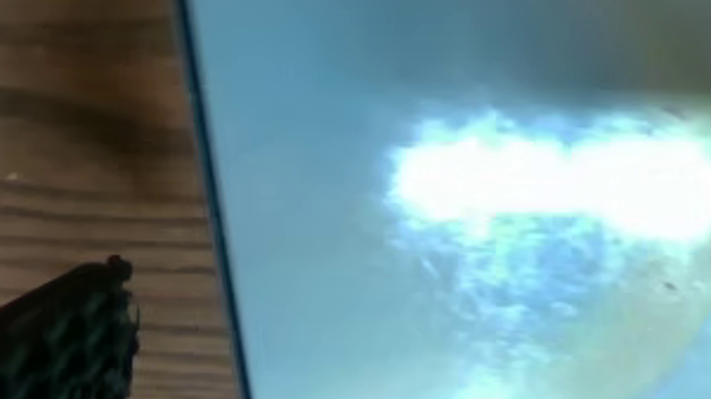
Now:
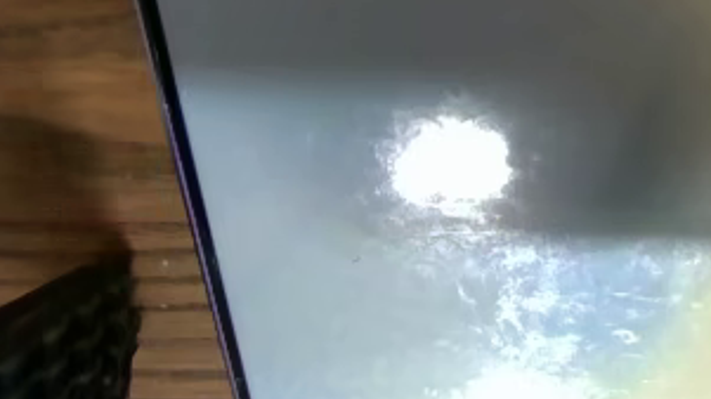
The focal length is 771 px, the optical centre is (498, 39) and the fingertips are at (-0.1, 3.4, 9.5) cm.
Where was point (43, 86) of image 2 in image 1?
[90, 75]
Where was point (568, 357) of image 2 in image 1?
[515, 324]
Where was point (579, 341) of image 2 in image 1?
[525, 310]
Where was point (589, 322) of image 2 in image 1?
[533, 294]
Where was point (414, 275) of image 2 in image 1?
[389, 249]
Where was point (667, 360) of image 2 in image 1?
[600, 330]
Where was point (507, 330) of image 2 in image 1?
[464, 299]
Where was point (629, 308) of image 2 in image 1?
[567, 284]
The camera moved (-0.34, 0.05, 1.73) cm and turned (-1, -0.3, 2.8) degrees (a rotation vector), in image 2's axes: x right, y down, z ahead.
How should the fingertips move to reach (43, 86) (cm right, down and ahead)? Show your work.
Match in image 1: (90, 75)
Lens distortion: small
Corrected for the turn = (90, 75) rotated by (1, 0.3, -2.8) degrees = (97, 81)
Disparity in x = 97 - 43 = 54 px
Pixels from centre = 97 - 498 = -401 px
Depth = (focal length * move right - pixels from centre * move ahead) / disparity = (771 * (-0.34) - (-401) * 1.73) / 54 = (-262.14 - (-693.73)) / 54 = 431.59 / 54 = 8.0 cm
Right of the camera = (x - centre x) * depth / focal length = (43 - 498) * 8.0 / 771 = -4.7 cm
Down from the camera = (y - centre y) * depth / focal length = (86 - 39) * 8.0 / 771 = 0.5 cm
Offset = (right, down, depth) - fingertips = (-4.7, 0.5, 8.0) - (-0.1, 3.4, 9.5) = (-4.6, -2.9, -1.5) cm
Between the fingers? no
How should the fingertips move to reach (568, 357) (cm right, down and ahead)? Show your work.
Match in image 1: (515, 324)
Lens distortion: small
Corrected for the turn = (515, 324) rotated by (1, 0.3, -2.8) degrees = (532, 308)
Disparity in y = 308 - 357 = -49 px
Pixels from centre = 308 - 39 = 269 px
Depth = (focal length * move down - pixels from centre * move ahead) / disparity = (771 * 0.05 - 269 * 1.73) / (-49) = (38.55 - 465.37) / (-49) = -426.82 / (-49) = 8.7 cm
Right of the camera = (x - centre x) * depth / focal length = (568 - 498) * 8.7 / 771 = 0.8 cm
Down from the camera = (y - centre y) * depth / focal length = (357 - 39) * 8.7 / 771 = 3.6 cm
Offset = (right, down, depth) - fingertips = (0.8, 3.6, 8.7) - (-0.1, 3.4, 9.5) = (0.9, 0.2, -0.8) cm
Between the fingers? yes
